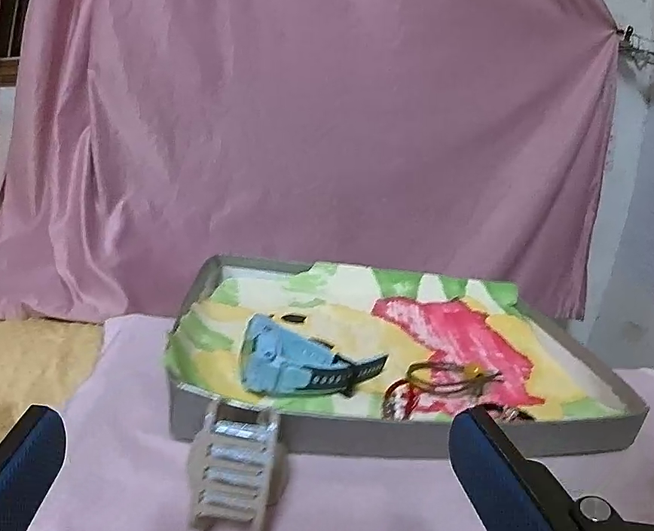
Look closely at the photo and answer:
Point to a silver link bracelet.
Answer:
(238,467)

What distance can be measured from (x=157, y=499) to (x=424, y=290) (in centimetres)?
35.9

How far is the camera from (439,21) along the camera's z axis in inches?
40.08

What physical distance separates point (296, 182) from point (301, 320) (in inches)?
26.76

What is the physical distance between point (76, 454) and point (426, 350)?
0.30 m

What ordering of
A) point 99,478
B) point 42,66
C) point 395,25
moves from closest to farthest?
point 99,478
point 42,66
point 395,25

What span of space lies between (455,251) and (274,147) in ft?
1.68

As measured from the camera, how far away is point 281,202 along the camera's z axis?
1044 millimetres

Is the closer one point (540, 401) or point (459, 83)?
point (540, 401)

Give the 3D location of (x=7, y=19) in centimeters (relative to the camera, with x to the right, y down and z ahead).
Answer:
(-87.4, -72.5, 95.1)

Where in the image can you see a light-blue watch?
(295, 357)

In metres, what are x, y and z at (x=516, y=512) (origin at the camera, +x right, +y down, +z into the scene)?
(0.039, 0.047, 0.076)

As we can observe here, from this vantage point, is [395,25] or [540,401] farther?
[395,25]

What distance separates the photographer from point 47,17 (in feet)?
2.66

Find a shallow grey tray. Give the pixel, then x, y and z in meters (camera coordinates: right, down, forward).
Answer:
[552,432], at (0.149, 0.104, 0.260)

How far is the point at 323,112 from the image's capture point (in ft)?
3.37

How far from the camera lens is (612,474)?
0.27 metres

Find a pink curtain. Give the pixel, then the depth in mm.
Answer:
(304, 55), 992 mm

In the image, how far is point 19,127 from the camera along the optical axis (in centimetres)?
87.1

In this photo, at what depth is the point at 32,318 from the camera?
28.29 inches

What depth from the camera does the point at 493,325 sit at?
46.6cm
